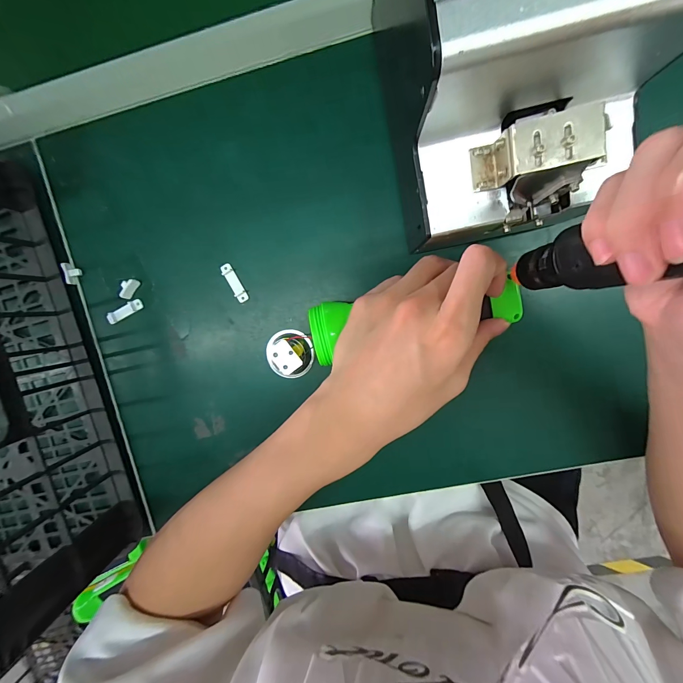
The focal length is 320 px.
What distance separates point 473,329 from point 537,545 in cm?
28.0

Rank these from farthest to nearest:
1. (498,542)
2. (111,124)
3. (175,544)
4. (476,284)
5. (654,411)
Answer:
(498,542) > (111,124) > (175,544) > (654,411) > (476,284)

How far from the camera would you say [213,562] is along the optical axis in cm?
23.4

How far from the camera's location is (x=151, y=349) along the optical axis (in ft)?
1.019

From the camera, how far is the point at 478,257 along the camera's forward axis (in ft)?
0.576

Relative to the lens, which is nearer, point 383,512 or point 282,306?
point 282,306

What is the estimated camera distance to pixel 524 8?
0.118m

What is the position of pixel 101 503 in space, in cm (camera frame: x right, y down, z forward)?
(-24.6, 16.6, 32.3)

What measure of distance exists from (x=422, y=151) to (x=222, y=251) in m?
0.187

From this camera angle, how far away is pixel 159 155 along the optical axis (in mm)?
284

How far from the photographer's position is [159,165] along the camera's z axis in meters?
0.285

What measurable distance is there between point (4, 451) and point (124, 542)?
0.544 feet

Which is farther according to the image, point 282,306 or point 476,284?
point 282,306

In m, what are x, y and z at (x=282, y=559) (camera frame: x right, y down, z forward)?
(-0.074, 0.273, 0.396)

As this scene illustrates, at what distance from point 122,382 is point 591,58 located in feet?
1.411

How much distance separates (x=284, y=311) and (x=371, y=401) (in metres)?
0.130

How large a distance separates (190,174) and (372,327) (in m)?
0.225

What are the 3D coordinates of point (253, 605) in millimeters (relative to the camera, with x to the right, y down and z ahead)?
(-75, 226, 270)

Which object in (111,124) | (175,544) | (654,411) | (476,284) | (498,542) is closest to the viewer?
(476,284)

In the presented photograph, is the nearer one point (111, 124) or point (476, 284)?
point (476, 284)

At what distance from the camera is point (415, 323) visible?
18.8 cm

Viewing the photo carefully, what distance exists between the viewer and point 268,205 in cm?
28.7

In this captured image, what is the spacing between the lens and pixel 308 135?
10.88 inches
